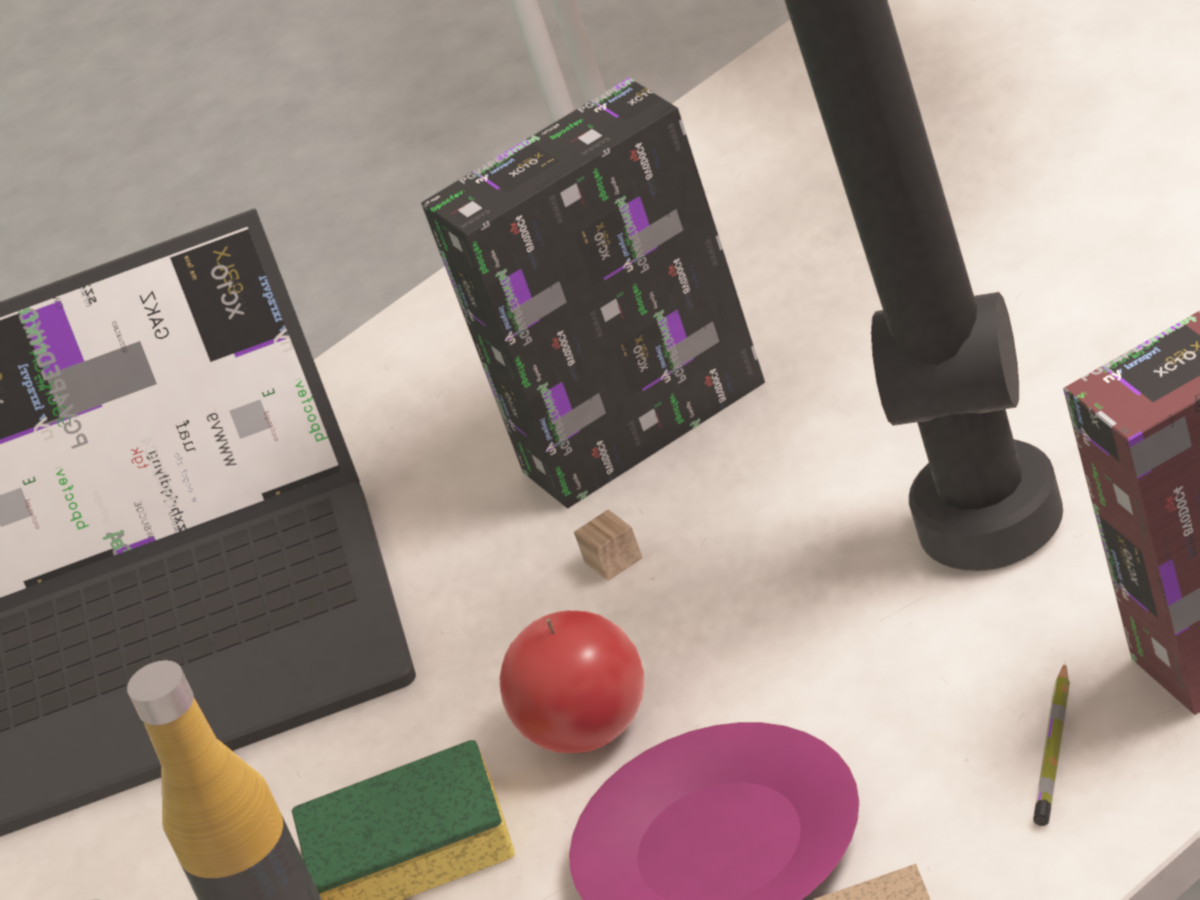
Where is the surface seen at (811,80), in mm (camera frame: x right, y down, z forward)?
(112, -195, 1883)

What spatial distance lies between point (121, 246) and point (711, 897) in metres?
2.58

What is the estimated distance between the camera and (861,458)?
86.22 inches

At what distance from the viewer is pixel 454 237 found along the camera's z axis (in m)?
2.12

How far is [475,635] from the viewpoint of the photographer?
85.09 inches

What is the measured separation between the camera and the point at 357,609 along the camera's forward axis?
2.19 meters

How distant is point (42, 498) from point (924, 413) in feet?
1.98

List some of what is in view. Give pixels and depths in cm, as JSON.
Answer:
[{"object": "sponge", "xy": [405, 828], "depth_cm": 199.4}, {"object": "plate", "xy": [718, 818], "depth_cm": 197.3}]

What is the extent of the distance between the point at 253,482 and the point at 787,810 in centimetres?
49.6

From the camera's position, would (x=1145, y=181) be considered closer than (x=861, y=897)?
No

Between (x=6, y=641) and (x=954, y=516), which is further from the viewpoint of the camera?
(x=6, y=641)

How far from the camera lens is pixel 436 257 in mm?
4166

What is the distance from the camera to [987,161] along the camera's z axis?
2.40m

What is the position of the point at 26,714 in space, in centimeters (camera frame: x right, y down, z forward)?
(-35.5, 16.4, 220.2)

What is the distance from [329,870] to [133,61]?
2.89 m

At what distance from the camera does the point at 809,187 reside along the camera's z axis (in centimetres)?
243.3

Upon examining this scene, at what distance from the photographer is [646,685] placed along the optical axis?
208.2 cm

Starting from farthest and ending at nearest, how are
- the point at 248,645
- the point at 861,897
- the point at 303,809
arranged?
the point at 248,645
the point at 303,809
the point at 861,897
